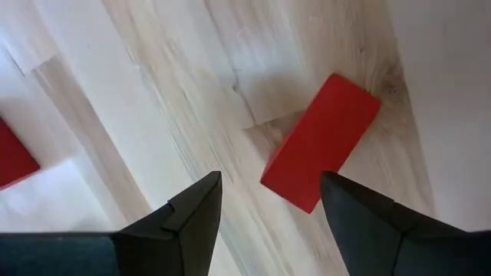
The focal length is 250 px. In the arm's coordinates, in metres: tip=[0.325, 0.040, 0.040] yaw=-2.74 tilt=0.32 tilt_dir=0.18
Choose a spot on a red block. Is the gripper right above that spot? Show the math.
Red block: pixel (321, 142)
Going straight down, the gripper lands at: (276, 173)
Error right in the image: about 0.020 m
Error up in the image: about 0.016 m
Image right, in the arm's axes = (cos(yaw), sin(yaw)) = (cos(-2.74), sin(-2.74)) = (-0.920, -0.391)
Image up, in the arm's axes = (-sin(yaw), cos(yaw)) = (0.391, -0.920)
Move = error right * image right + error up * image up = 0.020 * (-0.920, -0.391) + 0.016 * (0.391, -0.920) = (-0.012, -0.023) m
Goal = tip + move = (0.325, 0.040) + (-0.012, -0.023) = (0.313, 0.017) m
Distance to move = sqrt((-0.012)^2 + (-0.023)^2) = 0.026 m
Lined up (within 0.02 m)? 0.026 >= 0.02, so no
